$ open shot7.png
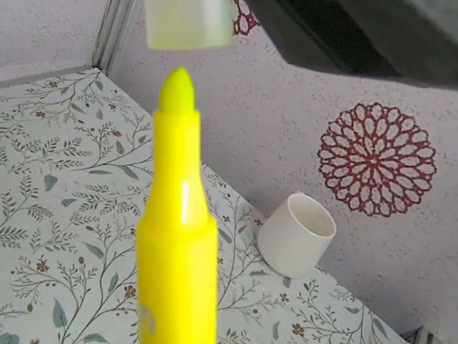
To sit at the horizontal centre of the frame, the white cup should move left.
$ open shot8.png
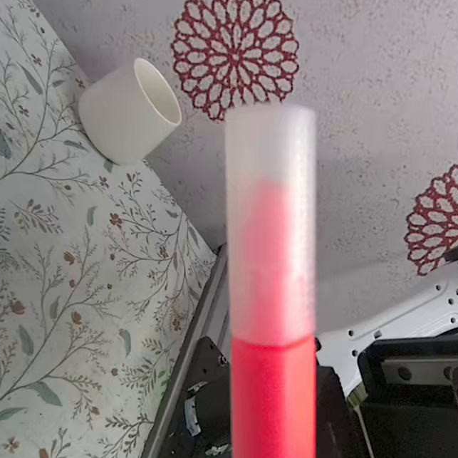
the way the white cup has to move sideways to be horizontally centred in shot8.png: right.
